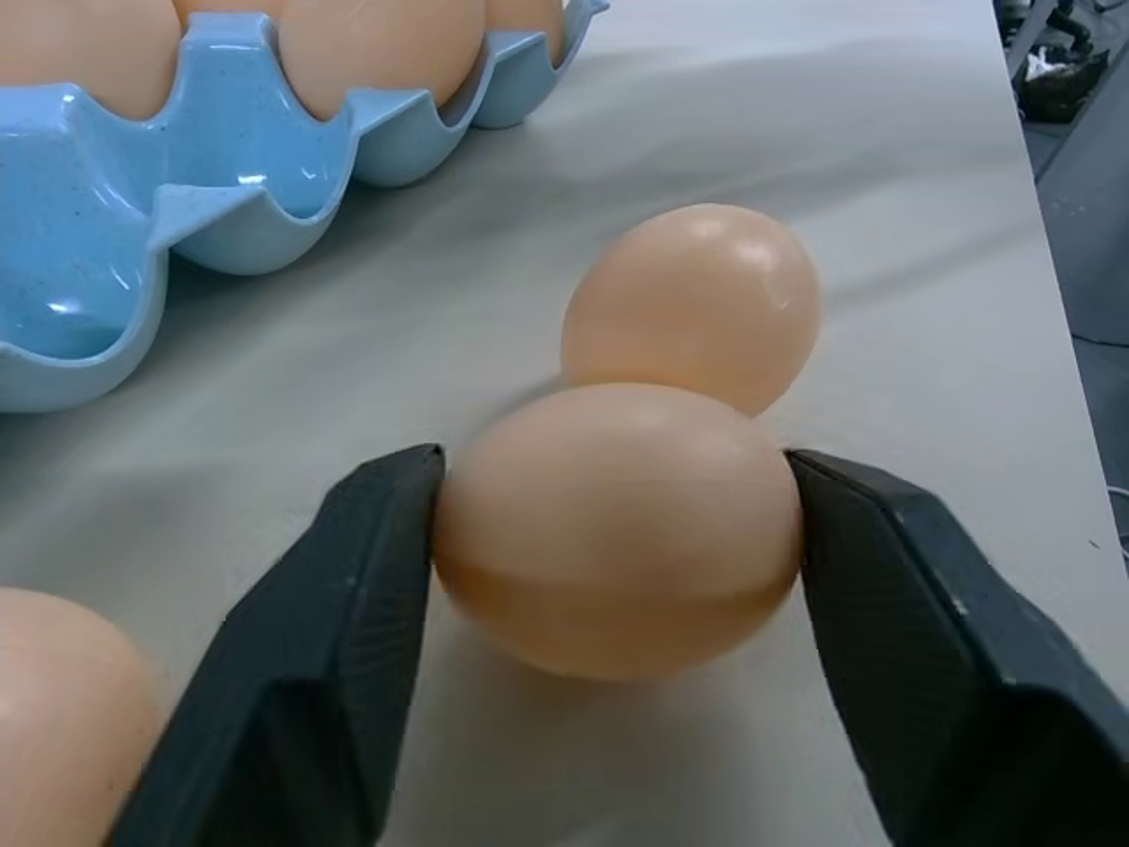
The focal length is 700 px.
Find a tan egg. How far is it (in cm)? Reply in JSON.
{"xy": [699, 304], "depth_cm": 10.9}
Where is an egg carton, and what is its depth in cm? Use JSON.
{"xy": [194, 203], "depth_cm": 12.3}
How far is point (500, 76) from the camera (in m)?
0.187
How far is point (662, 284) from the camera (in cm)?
11.1
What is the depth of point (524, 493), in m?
0.085
